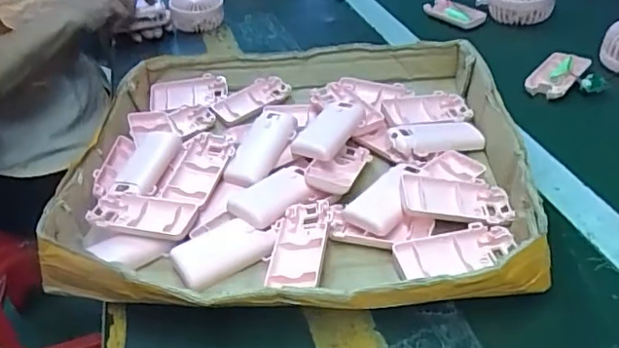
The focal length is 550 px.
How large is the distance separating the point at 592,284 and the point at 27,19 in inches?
31.38

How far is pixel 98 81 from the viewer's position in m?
1.011

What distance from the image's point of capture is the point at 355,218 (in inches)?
18.66

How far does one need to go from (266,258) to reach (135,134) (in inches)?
9.57

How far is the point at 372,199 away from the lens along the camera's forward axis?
1.600ft

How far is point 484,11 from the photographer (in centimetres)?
84.9

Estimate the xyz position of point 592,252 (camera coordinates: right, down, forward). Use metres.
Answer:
(0.228, 0.064, 0.456)

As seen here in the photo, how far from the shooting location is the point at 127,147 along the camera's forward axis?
1.918 ft

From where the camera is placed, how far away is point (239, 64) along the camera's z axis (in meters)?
0.701

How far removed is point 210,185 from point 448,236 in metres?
0.229

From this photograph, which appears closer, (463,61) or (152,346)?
(152,346)

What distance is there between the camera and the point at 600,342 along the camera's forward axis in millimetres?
393

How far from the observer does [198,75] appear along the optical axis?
0.697 meters

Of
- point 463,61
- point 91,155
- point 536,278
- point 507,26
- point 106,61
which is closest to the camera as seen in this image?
point 536,278

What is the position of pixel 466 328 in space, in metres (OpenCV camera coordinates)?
(0.114, 0.113, 0.408)

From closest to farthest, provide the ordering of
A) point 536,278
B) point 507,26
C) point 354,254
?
point 536,278, point 354,254, point 507,26

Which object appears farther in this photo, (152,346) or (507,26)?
(507,26)

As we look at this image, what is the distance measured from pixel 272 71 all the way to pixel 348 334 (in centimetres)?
39.0

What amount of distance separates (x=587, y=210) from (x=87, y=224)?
0.440 metres

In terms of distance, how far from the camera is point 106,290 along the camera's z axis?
0.415m

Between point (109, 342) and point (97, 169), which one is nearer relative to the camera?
point (109, 342)

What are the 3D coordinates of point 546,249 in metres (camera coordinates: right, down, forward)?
(0.162, 0.051, 0.386)

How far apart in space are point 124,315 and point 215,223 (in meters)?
0.108
